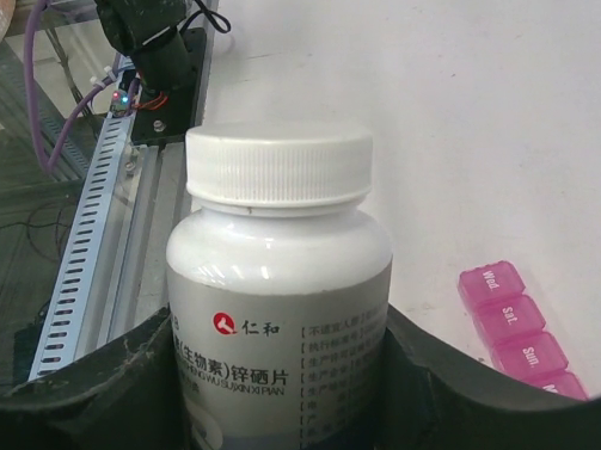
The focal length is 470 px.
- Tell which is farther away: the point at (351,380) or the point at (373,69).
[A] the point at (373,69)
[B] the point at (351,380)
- [A] the point at (373,69)
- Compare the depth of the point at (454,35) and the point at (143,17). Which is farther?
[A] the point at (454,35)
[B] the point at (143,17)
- [A] the point at (454,35)
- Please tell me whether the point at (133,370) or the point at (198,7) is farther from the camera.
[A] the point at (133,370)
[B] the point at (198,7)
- [B] the point at (198,7)
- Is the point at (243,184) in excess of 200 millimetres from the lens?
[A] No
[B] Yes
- [A] No
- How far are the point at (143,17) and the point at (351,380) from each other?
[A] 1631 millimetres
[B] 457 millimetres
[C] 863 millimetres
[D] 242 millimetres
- [B] 457 millimetres
